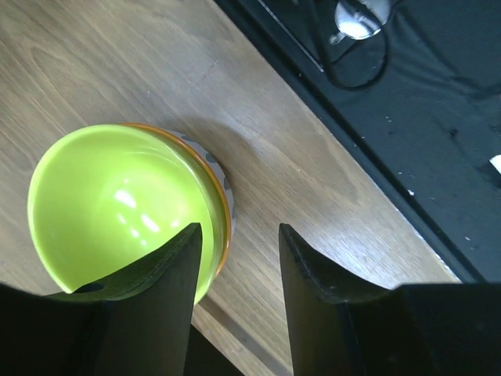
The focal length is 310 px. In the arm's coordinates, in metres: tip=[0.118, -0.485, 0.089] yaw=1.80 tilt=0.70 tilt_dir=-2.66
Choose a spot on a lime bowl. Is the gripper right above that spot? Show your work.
Lime bowl: pixel (113, 192)
Spot straight below the gripper: (264, 199)
Error right in the picture ≈ -0.086 m
Error up in the picture ≈ 0.011 m
Picture right, in the arm's axes = (cos(yaw), sin(yaw)) = (cos(1.80), sin(1.80)) = (-0.227, 0.974)
Picture up, in the arm's axes = (-sin(yaw), cos(yaw)) = (-0.974, -0.227)
Move = error right · picture right + error up · picture up = -0.086 · (-0.227, 0.974) + 0.011 · (-0.974, -0.227) = (0.009, -0.086) m
Goal = tip + move = (0.118, -0.485) + (0.009, -0.086) = (0.127, -0.571) m
Distance to move = √(0.009² + (-0.086)²) = 0.086 m
Lined up (within 0.02 m)? 0.086 ≥ 0.02, so no
